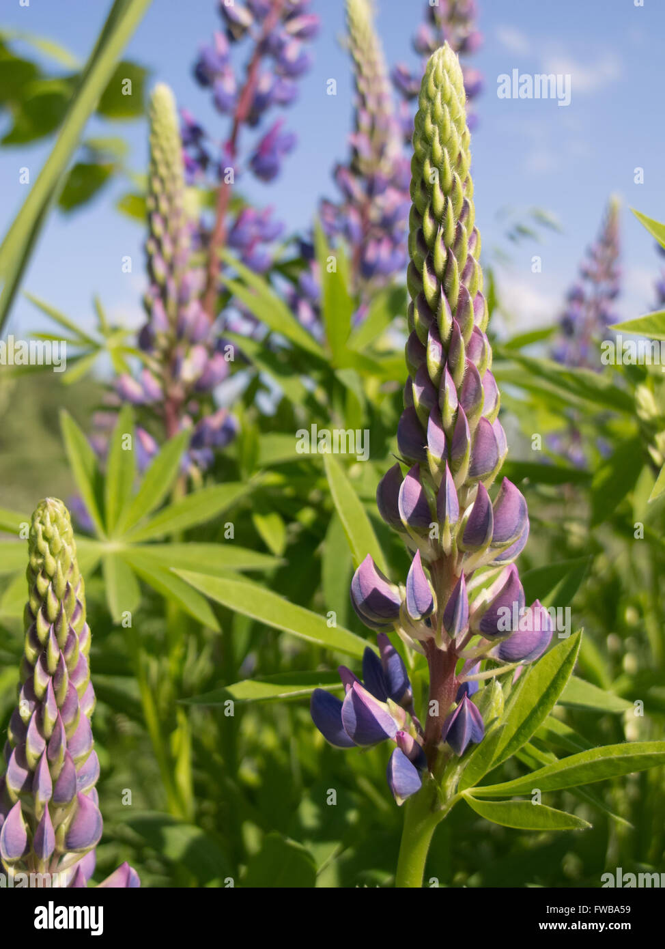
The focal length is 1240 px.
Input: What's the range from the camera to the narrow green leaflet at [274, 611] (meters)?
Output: Maybe 0.293 m.
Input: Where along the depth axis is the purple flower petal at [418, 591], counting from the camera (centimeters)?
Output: 25.2 cm or so.
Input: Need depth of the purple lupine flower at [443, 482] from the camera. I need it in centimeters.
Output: 25.2 cm or so.
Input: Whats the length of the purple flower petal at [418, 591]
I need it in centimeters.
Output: 1.4 cm or so.
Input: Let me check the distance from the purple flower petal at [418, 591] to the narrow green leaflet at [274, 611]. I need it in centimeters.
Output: Somewhere around 5.3 cm.
